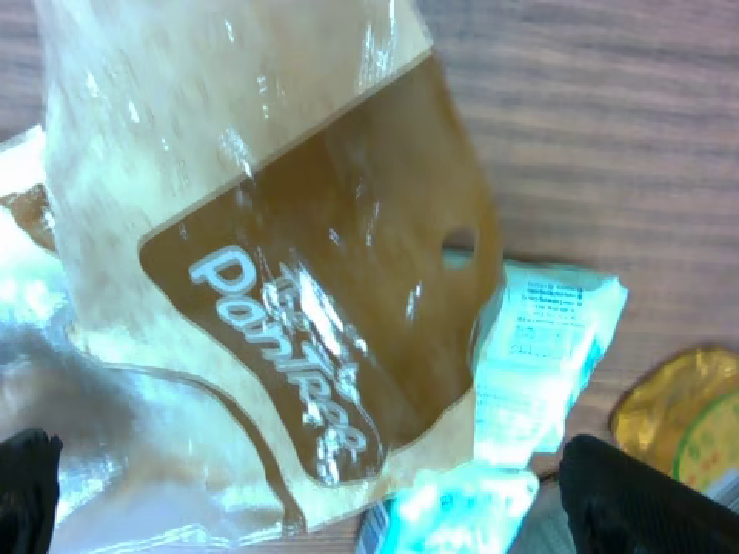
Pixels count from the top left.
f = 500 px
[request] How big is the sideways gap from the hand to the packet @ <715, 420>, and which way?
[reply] About 5.4 in right.
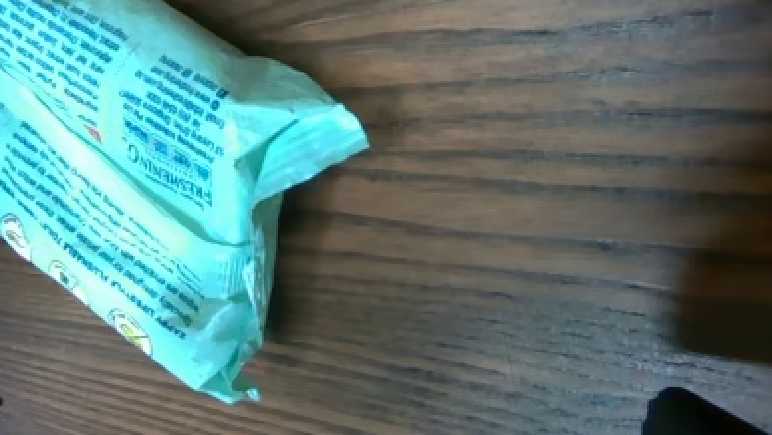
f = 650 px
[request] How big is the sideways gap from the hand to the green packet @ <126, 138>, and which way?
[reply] About 1.5 in left.
